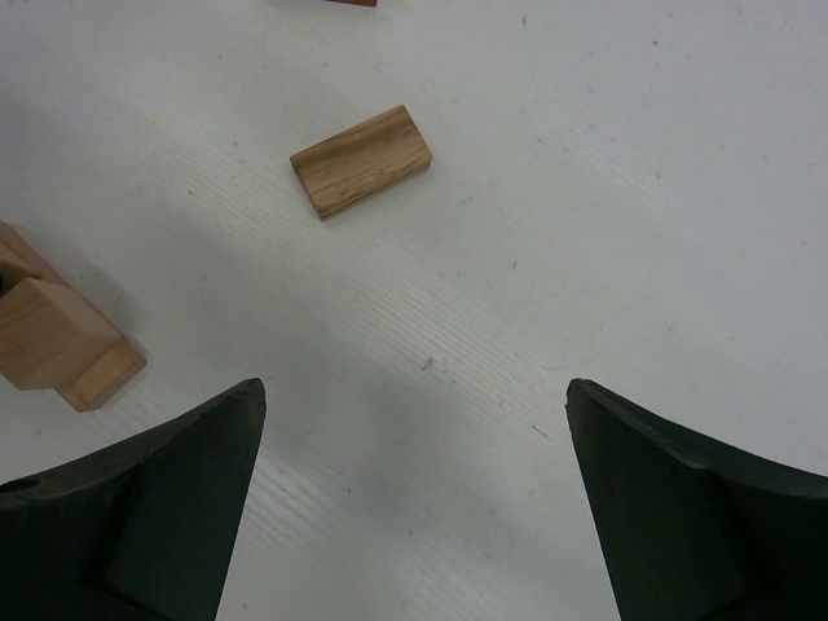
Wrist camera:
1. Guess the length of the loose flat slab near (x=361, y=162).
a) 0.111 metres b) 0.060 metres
b) 0.060 metres
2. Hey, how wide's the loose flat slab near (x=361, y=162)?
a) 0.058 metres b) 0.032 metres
b) 0.032 metres
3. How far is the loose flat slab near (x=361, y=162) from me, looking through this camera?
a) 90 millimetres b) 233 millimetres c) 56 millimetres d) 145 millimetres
b) 233 millimetres
